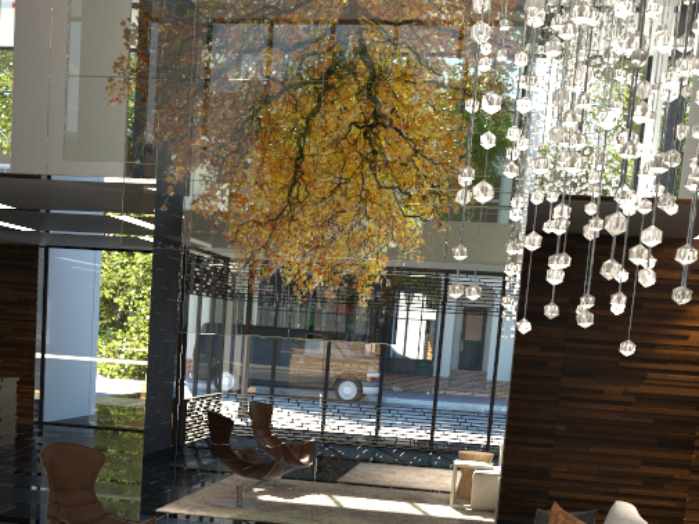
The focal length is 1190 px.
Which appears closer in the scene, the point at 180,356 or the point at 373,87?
the point at 373,87

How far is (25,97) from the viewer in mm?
9681

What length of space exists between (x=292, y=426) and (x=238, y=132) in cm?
226

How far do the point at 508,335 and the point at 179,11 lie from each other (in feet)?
10.6

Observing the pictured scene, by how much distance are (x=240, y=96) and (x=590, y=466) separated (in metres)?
5.44

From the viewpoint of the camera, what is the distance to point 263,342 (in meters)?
9.30

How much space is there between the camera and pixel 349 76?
841 cm

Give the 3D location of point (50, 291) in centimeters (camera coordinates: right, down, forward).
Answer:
(-475, 43, 1909)

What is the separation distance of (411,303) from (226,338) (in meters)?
1.45

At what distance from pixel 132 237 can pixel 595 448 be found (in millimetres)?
5451

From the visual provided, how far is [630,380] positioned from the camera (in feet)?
38.6

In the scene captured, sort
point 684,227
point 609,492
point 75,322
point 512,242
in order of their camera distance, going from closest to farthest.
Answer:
point 512,242 → point 684,227 → point 609,492 → point 75,322

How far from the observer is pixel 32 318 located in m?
18.8

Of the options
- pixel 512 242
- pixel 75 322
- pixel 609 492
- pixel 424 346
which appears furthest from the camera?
pixel 75 322

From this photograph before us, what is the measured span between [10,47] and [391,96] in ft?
10.7

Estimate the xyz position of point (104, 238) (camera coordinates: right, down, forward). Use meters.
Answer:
(-3.34, -0.32, 16.56)

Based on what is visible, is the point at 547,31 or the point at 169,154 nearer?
the point at 169,154

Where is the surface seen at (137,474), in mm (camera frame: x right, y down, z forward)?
(-2383, 2355, 13247)

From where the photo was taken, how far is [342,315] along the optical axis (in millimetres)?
8304

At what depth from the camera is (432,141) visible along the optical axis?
27.2 feet

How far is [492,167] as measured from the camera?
27.0 feet

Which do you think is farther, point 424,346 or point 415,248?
point 424,346

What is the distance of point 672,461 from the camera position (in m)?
11.7
